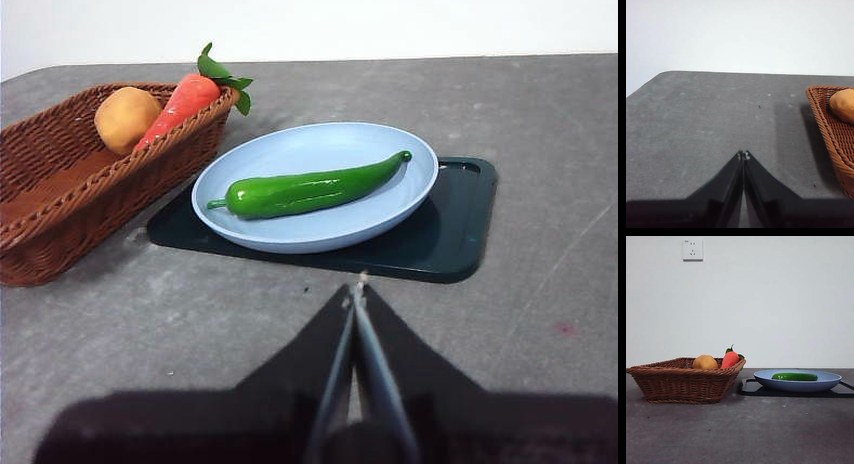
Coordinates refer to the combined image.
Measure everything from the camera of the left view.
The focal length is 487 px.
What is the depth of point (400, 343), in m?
0.09
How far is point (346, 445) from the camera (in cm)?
16.3
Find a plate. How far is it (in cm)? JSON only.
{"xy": [325, 139], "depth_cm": 46.8}
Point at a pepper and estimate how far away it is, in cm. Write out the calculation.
Location: (309, 189)
Edge pixels: (208, 207), (394, 174)
Size in pixels = sqrt((394 - 208)**2 + (207 - 174)**2) = 189 px
True size ~ 15.3 cm
Distance from the camera = focal length * true size / size in pixels = 487 * 15.3 / 189 = 39.4 cm
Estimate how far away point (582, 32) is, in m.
0.65
